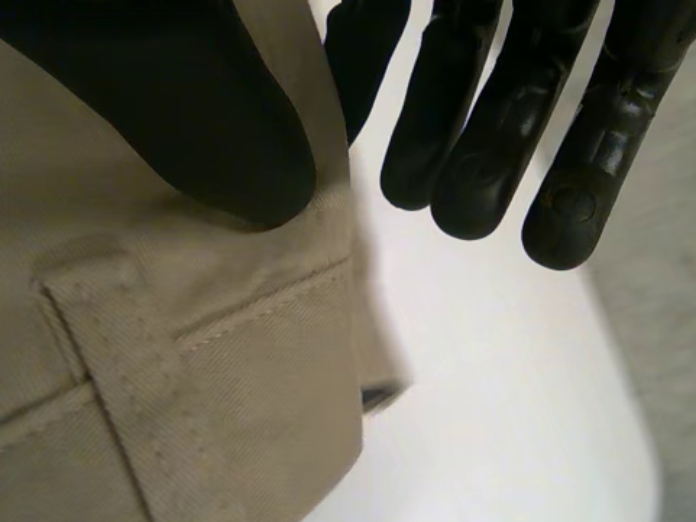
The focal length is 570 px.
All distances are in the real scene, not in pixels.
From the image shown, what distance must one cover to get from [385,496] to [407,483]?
1.8 cm

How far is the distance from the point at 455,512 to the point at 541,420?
0.483 ft

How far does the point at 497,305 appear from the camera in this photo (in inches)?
16.27

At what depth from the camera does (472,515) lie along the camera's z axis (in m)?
0.314

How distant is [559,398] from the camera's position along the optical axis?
461 millimetres

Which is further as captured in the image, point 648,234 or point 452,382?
point 648,234

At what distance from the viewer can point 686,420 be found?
61.1cm

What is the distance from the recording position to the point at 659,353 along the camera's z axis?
0.608m

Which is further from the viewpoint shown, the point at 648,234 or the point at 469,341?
the point at 648,234

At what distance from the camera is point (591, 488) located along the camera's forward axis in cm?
46.1

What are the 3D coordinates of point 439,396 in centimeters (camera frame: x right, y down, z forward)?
(5.2, 7.7, 32.1)

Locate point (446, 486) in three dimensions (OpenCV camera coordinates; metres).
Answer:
(0.053, 0.121, 0.303)

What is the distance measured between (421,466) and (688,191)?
1.427 ft

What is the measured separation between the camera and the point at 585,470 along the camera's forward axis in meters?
0.459

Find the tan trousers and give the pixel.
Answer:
(29, 287)

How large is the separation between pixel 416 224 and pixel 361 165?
54 mm

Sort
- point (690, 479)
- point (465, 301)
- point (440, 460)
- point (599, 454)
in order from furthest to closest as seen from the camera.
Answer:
point (690, 479)
point (599, 454)
point (465, 301)
point (440, 460)

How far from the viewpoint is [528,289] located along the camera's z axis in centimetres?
47.3
